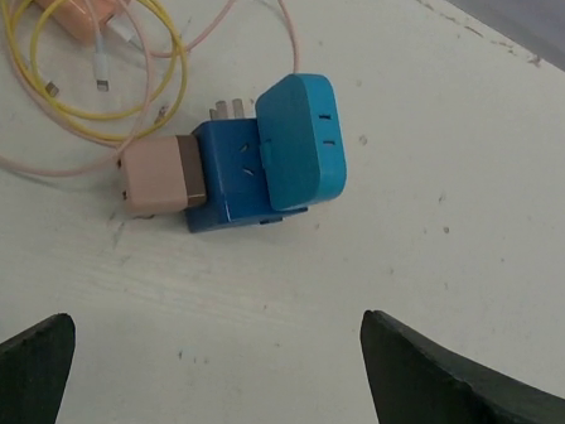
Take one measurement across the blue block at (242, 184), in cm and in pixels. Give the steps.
Actual size ≈ 5.9 cm
Edges: (234, 120), (247, 224)
Apparent size = √((247 − 234)² + (224 − 120)²) = 105 px
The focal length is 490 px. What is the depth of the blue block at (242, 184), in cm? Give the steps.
Distance = focal length × actual size ÷ apparent size = 490 × 5.9 ÷ 105 = 27.5 cm
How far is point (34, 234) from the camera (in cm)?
28.5
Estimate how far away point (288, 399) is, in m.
0.341
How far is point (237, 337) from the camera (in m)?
0.330
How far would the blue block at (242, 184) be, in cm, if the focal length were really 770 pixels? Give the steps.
Distance = focal length × actual size ÷ apparent size = 770 × 5.9 ÷ 105 = 43.3 cm
